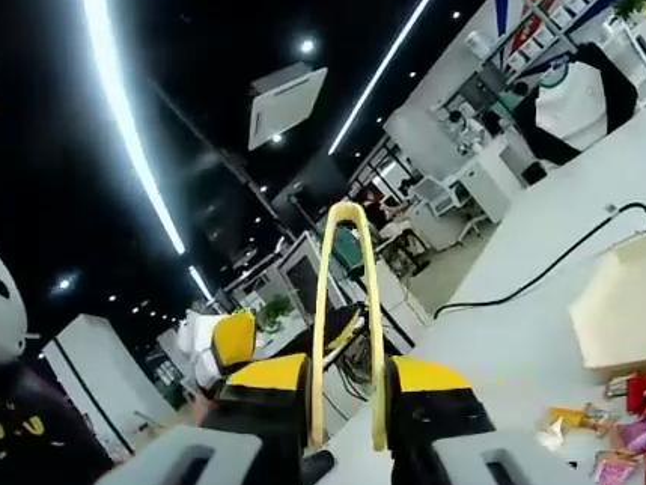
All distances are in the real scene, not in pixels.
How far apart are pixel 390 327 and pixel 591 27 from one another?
443.6cm

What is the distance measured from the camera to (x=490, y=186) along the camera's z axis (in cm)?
297.2

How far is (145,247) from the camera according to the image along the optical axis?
3.992 m

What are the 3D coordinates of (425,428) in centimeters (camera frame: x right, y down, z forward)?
(2.5, 4.8, 6.8)

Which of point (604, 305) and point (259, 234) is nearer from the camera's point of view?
point (604, 305)

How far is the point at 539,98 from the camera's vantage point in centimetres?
83.7

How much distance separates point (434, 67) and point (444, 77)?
305 mm

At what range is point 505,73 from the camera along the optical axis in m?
3.762

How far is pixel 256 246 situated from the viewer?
5.112 m

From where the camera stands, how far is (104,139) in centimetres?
215.9

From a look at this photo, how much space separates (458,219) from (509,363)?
3.820 metres

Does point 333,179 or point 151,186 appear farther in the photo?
point 151,186

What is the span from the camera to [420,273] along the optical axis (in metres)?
4.134

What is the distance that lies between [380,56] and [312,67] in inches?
44.04

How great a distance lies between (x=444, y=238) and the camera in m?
4.019

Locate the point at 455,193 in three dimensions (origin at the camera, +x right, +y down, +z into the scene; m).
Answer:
(1.545, -0.559, 3.451)

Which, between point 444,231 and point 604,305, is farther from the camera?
point 444,231

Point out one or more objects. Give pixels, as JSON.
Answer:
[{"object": "cable", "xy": [556, 259]}]
